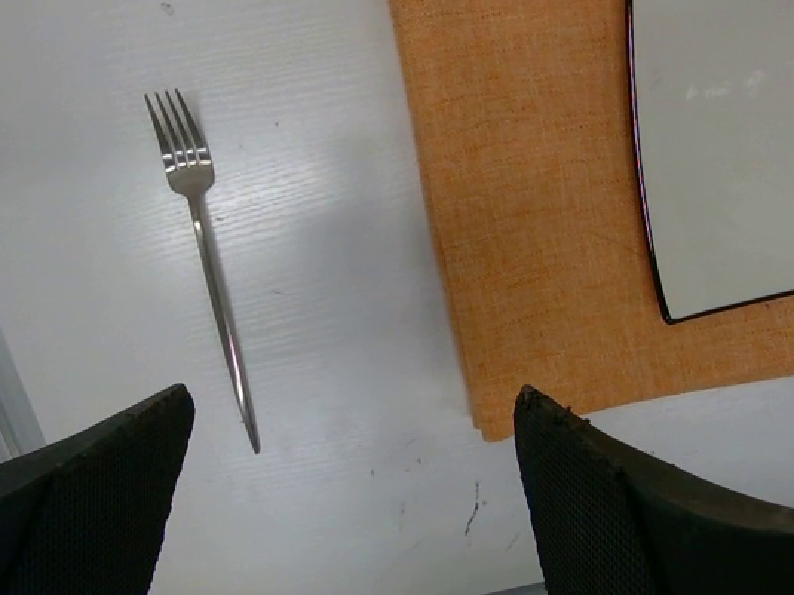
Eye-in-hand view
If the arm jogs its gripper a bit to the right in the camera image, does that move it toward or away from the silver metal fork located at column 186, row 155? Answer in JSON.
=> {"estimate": "away from"}
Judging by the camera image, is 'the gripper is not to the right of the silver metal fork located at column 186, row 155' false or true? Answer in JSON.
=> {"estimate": "false"}
